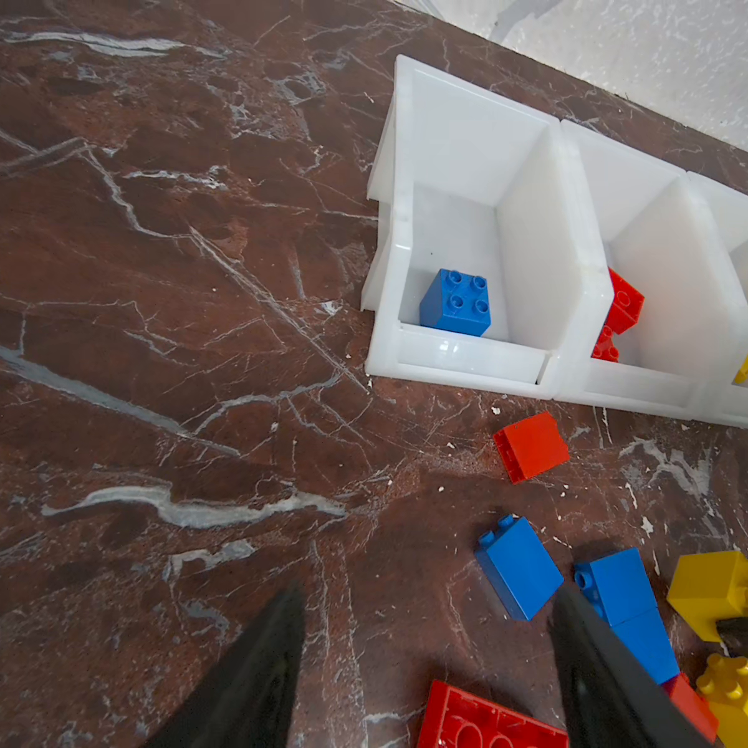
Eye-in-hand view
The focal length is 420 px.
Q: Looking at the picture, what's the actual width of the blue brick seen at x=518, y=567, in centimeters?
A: about 3.5 cm
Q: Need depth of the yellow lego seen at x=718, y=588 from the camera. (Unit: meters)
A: about 0.232 m
